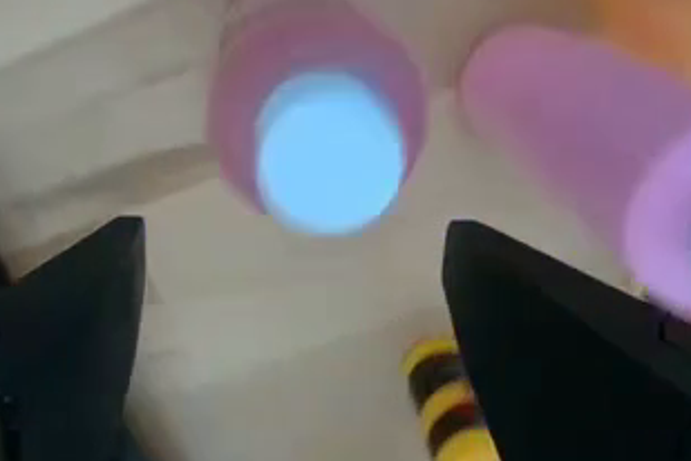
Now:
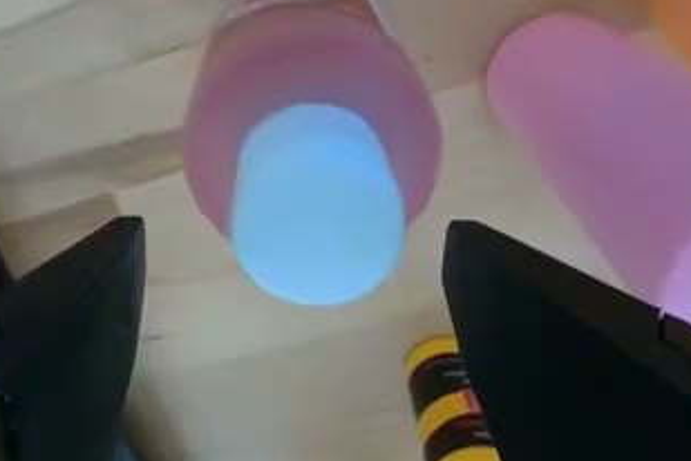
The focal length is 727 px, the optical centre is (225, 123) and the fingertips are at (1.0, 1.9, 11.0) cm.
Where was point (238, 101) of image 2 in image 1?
[253, 76]
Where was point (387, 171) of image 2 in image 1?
[385, 119]
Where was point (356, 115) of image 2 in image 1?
[357, 78]
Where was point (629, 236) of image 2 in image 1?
[589, 187]
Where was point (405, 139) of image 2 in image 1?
[399, 97]
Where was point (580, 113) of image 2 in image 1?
[543, 99]
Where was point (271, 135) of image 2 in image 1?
[286, 98]
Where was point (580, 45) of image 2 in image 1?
[540, 48]
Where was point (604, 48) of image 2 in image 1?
[561, 47]
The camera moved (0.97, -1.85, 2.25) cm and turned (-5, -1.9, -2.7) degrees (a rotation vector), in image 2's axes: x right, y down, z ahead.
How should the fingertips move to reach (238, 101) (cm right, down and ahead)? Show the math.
Same point in image 1: (253, 76)
Lens distortion: small
Corrected for the turn = (253, 76) rotated by (5, 1.9, 2.7) degrees = (281, 14)
Parallax in y = 14 - 101 = -87 px
Pixels from centre = 14 - 123 = -109 px
Depth = (focal length · move down - pixels from centre · move ahead) / parallax = (727 · (-1.85) - (-109) · 2.25) / (-87) = (-1344.95 - (-245.25)) / (-87) = -1099.7 / (-87) = 12.6 cm
Right of the camera = (x - centre x) · depth / focal length = (238 - 225) · 12.6 / 727 = 0.2 cm
Down from the camera = (y - centre y) · depth / focal length = (101 - 123) · 12.6 / 727 = -0.4 cm
Offset = (right, down, depth) - fingertips = (0.2, -0.4, 12.6) - (1.0, 1.9, 11.0) = (-0.8, -2.3, 1.6) cm
Between the fingers? no
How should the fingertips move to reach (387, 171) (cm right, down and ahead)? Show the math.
Same point in image 1: (385, 119)
Lens distortion: small
Corrected for the turn = (385, 119) rotated by (5, 1.9, 2.7) degrees = (413, 63)
Parallax in y = 63 - 171 = -108 px
Pixels from centre = 63 - 123 = -60 px
Depth = (focal length · move down - pixels from centre · move ahead) / parallax = (727 · (-1.85) - (-60) · 2.25) / (-108) = (-1344.95 - (-135)) / (-108) = -1209.95 / (-108) = 11.2 cm
Right of the camera = (x - centre x) · depth / focal length = (387 - 225) · 11.2 / 727 = 2.5 cm
Down from the camera = (y - centre y) · depth / focal length = (171 - 123) · 11.2 / 727 = 0.7 cm
Offset = (right, down, depth) - fingertips = (2.5, 0.7, 11.2) - (1.0, 1.9, 11.0) = (1.5, -1.2, 0.2) cm
Between the fingers? maybe
